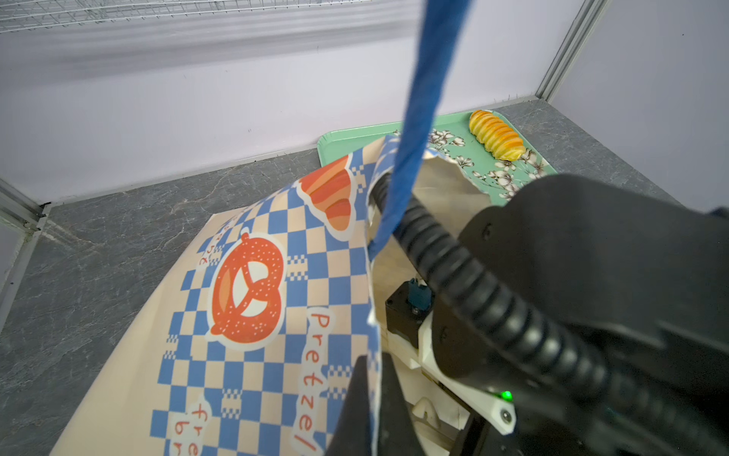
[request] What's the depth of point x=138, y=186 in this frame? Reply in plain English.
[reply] From the lens, point x=138, y=186 is about 47.8 centimetres away.
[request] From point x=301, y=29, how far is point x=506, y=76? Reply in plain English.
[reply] Measured point to point, point x=301, y=29 and point x=506, y=76 are 52.1 centimetres apart.
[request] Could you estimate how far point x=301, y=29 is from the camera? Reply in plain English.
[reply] Seen from the camera, point x=301, y=29 lies at a depth of 42.9 centimetres.
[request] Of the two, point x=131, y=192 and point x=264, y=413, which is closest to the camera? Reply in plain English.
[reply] Comparing point x=131, y=192 with point x=264, y=413, the nearer to the camera is point x=264, y=413.
